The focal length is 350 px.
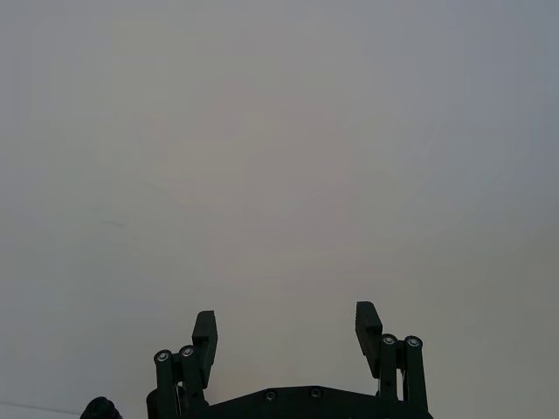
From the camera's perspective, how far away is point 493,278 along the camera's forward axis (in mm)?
409

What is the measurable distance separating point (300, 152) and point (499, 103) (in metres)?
0.225

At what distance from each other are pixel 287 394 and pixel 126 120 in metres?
0.462

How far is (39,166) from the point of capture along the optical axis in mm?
525

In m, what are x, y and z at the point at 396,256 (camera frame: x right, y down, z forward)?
(0.150, 0.058, 0.431)

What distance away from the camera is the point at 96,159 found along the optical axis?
50.2cm

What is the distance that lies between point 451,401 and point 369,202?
29.2 cm

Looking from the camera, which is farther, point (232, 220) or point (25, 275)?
point (25, 275)

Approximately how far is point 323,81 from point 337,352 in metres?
0.359

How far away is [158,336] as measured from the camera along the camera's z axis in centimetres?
53.6

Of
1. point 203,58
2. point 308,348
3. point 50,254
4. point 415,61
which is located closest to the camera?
point 415,61

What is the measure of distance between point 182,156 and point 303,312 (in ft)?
0.889

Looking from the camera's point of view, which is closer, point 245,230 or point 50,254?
point 245,230

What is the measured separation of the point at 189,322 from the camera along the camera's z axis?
52.0 centimetres

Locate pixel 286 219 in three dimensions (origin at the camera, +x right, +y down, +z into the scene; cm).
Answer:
(1.4, 1.3, 45.5)

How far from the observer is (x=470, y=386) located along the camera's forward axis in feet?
1.458

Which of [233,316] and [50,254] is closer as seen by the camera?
[233,316]

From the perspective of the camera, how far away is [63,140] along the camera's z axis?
0.508 metres

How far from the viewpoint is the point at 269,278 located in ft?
1.568

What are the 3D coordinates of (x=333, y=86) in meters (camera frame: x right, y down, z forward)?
(0.067, -0.146, 0.406)

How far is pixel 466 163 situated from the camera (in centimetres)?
38.9

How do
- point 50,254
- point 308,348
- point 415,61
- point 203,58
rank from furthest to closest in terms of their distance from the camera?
point 50,254 → point 308,348 → point 203,58 → point 415,61

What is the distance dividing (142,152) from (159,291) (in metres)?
0.208
